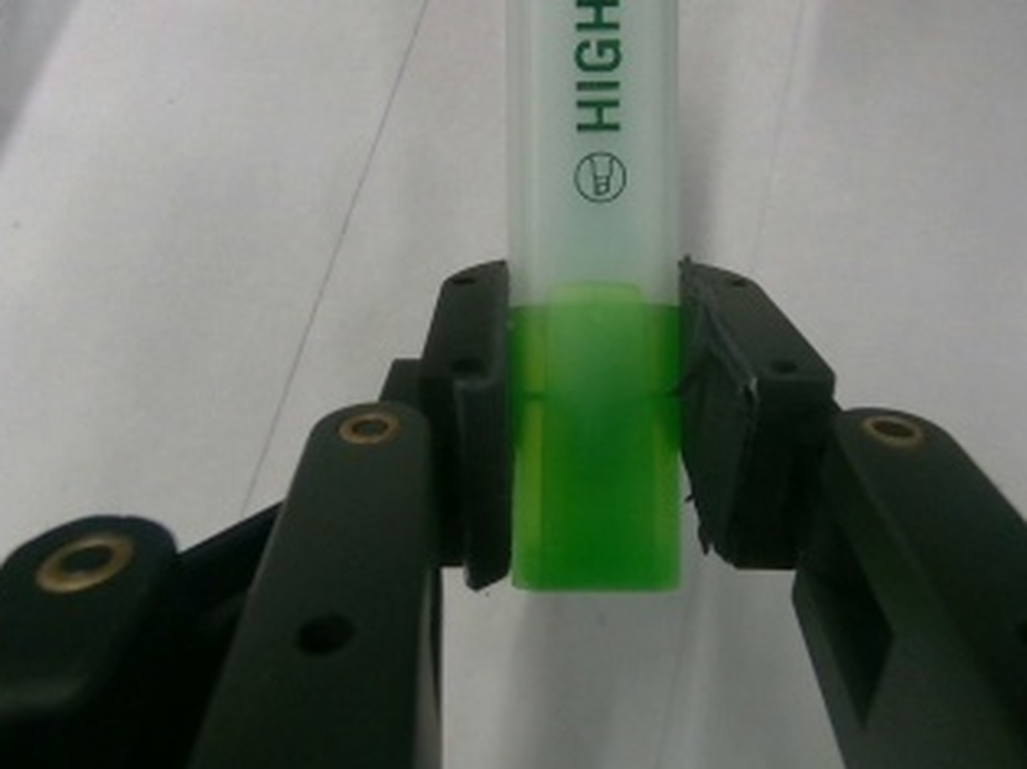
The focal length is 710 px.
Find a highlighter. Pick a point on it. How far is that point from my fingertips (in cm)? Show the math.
Where the fingertips would meet: at (576, 360), depth: about 10.8 cm
Highlighter: at (595, 148), depth: about 8.9 cm
Ahead = object depth - fingertip depth = 8.9 - 10.8 = -1.9 cm
Right of the fingertips: about 0.2 cm
Down from the fingertips: about -2.6 cm
Distance = sqrt(ahead^2 + right^2 + down^2) = sqrt((-1.9)^2 + 0.2^2 + (-2.6)^2) = 3.2 cm
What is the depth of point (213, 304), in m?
0.16
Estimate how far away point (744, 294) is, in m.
0.10
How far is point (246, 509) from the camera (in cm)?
14.6
